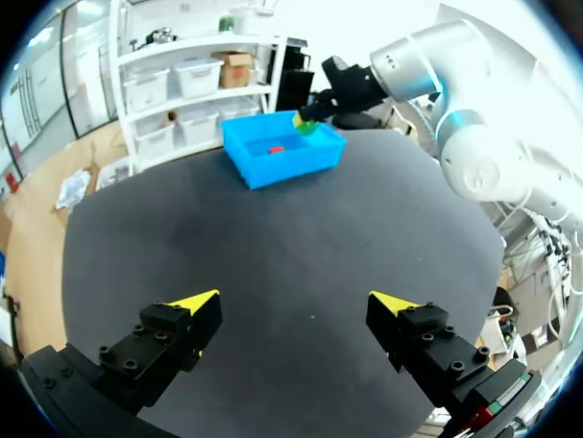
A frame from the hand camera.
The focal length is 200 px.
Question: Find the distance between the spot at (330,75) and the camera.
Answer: 26.4 centimetres

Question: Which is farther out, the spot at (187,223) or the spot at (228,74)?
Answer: the spot at (228,74)

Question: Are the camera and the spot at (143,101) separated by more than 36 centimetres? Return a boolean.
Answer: true

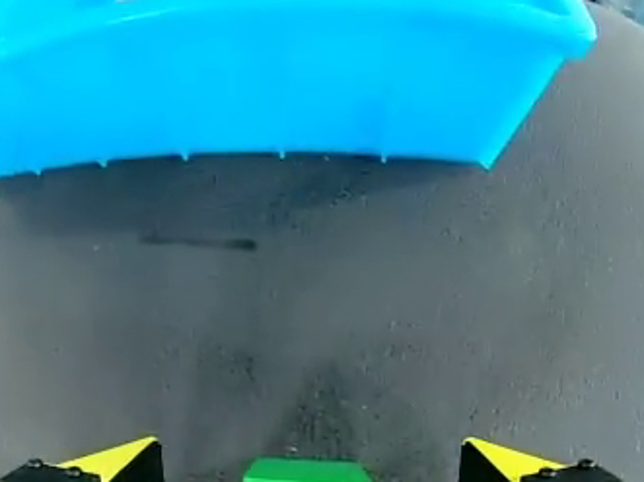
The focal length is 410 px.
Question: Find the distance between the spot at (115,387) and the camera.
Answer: 10.8 centimetres

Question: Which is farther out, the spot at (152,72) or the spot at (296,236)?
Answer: the spot at (296,236)

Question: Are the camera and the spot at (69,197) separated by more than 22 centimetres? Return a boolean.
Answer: false

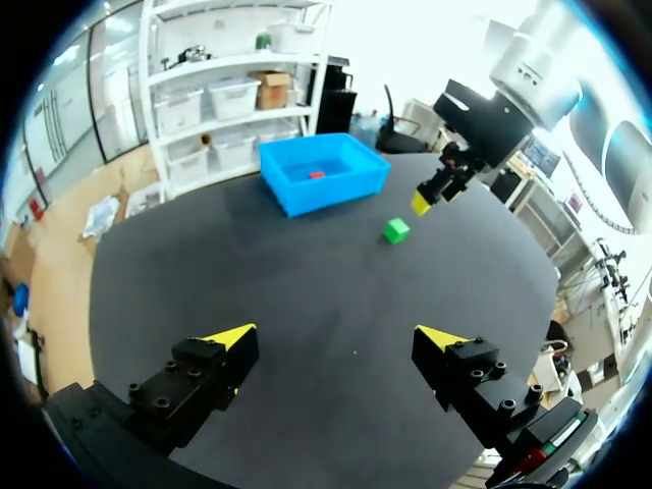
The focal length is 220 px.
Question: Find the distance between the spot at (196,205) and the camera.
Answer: 34.6 centimetres

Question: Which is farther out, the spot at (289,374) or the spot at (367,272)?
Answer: the spot at (367,272)

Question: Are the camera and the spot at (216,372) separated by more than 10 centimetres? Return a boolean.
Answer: false

